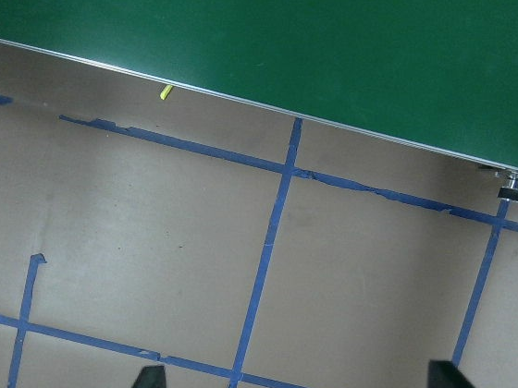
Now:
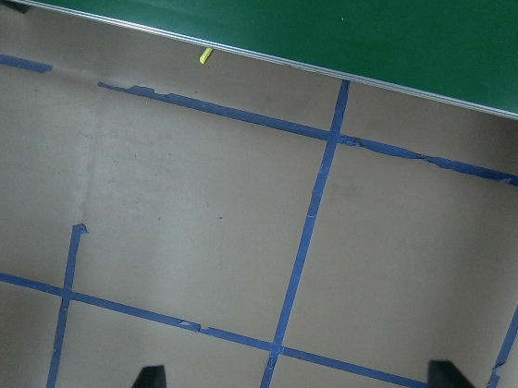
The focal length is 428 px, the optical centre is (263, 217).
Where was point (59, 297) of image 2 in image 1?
[15, 329]
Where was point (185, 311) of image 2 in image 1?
[144, 340]
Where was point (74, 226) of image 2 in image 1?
[32, 256]
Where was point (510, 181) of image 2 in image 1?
[450, 211]
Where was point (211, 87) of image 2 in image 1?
[171, 121]
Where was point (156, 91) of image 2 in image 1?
[117, 125]
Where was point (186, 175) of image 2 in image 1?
[146, 206]
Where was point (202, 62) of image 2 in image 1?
[162, 98]
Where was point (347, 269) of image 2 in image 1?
[303, 295]
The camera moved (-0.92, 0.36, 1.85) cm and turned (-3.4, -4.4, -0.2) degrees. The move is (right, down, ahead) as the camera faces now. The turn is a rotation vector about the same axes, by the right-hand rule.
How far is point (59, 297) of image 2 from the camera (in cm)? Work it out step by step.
Match in image 1: (15, 329)
Lens distortion: small
Corrected for the turn = (15, 329) rotated by (3.4, 4.4, 0.2) degrees = (60, 298)
Shift in x = 60 - 59 = 1 px, too small to triangulate
Depth by eye ≈ 49.1 cm
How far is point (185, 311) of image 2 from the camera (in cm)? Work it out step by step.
Match in image 1: (144, 340)
Lens distortion: small
Corrected for the turn = (144, 340) rotated by (3.4, 4.4, 0.2) degrees = (180, 311)
Shift in x = 180 - 185 = -5 px, too small to triangulate
Depth by eye ≈ 48.1 cm
